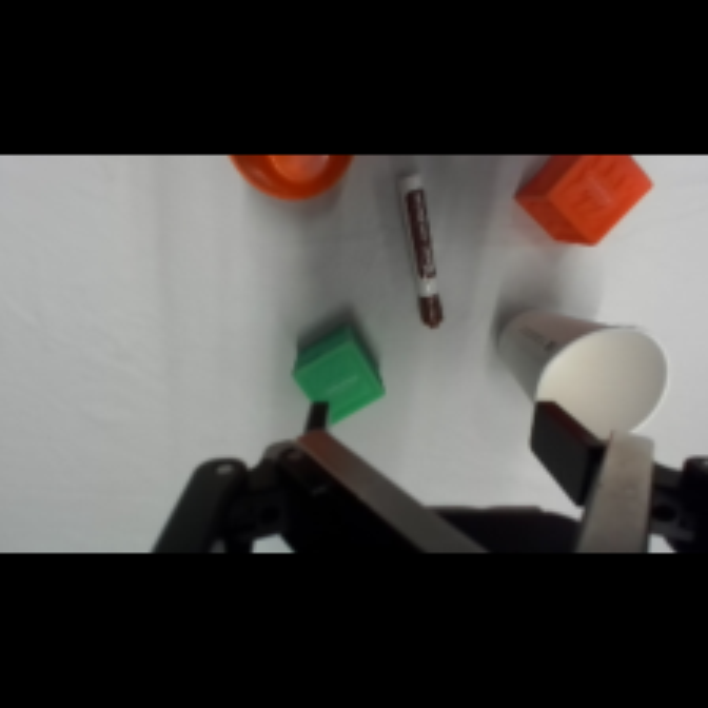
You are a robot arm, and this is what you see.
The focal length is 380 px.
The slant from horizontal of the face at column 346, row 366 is 3°.
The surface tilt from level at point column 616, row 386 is 50°.
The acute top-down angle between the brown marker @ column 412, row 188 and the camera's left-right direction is 77°.
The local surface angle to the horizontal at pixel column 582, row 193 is 3°.
